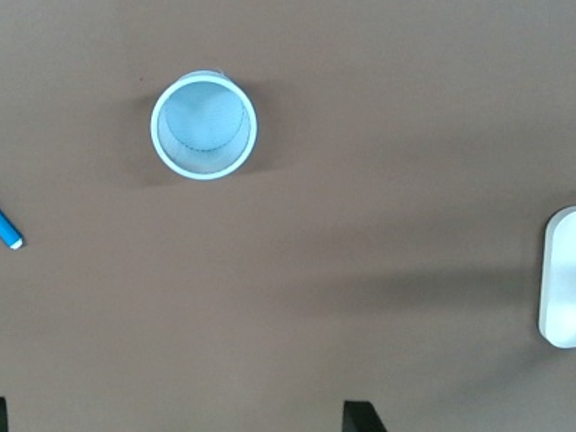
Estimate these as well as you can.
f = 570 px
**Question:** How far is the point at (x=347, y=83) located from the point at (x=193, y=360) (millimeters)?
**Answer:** 357 millimeters

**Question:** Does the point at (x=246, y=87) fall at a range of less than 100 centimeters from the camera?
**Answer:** yes

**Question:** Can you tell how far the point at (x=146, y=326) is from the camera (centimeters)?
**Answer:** 63.8 centimeters

